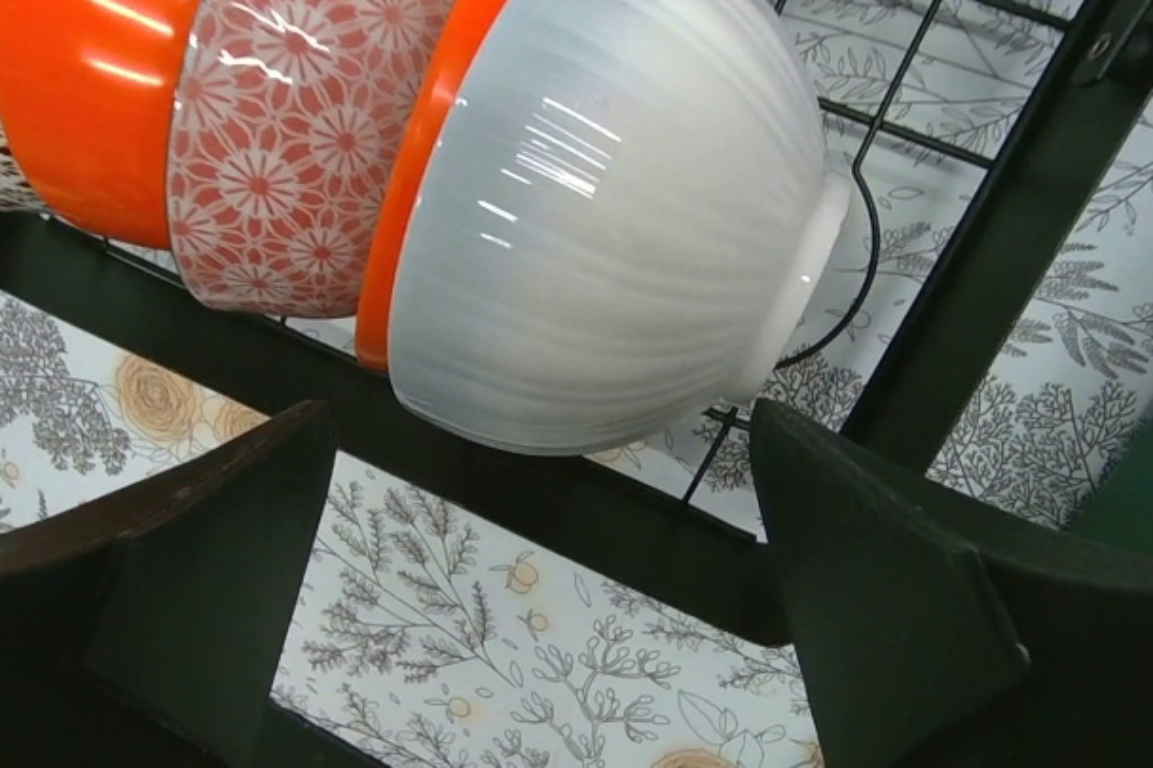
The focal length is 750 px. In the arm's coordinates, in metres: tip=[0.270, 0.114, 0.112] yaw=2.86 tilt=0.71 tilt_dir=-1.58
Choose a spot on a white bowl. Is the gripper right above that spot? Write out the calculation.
White bowl: at (628, 217)
Where the gripper would land: (540, 417)
Error right in the picture ≈ 0.019 m
Error up in the picture ≈ 0.041 m
Picture right, in the arm's axes = (cos(yaw), sin(yaw)) = (cos(2.86), sin(2.86)) = (-0.961, 0.278)
Picture up, in the arm's axes = (-sin(yaw), cos(yaw)) = (-0.278, -0.961)
Move = error right × picture right + error up × picture up = 0.019 × (-0.961, 0.278) + 0.041 × (-0.278, -0.961) = (-0.030, -0.034) m
Goal = tip + move = (0.270, 0.114) + (-0.030, -0.034) = (0.240, 0.080) m
Length of the move = √((-0.030)² + (-0.034)²) = 0.045 m
Lined up (within 0.02 m)? 0.045 ≥ 0.02, so no
